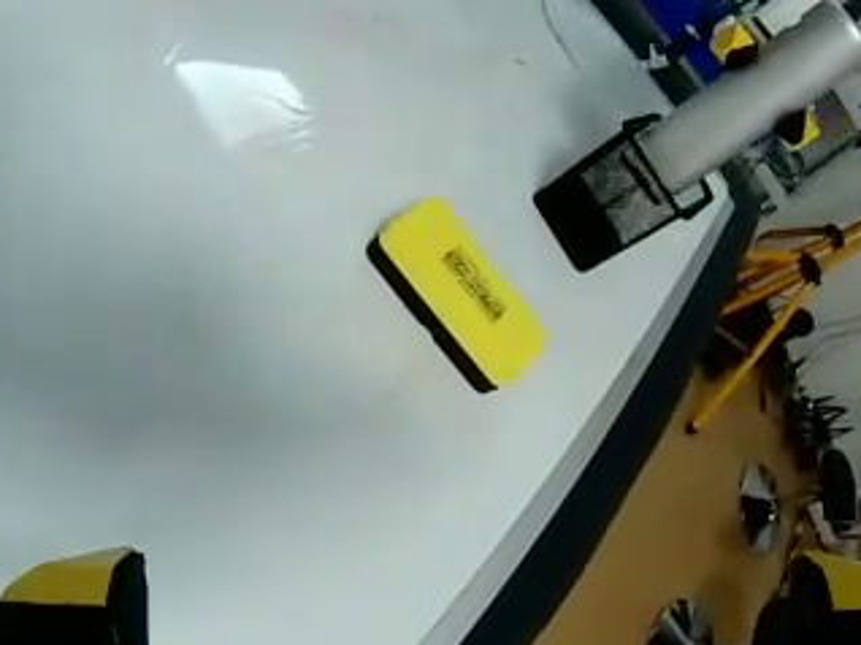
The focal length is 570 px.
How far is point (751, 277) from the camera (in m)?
1.877
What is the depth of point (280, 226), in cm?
28.5
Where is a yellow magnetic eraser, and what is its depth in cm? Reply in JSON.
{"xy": [429, 256], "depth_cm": 30.9}
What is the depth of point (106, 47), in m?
0.252
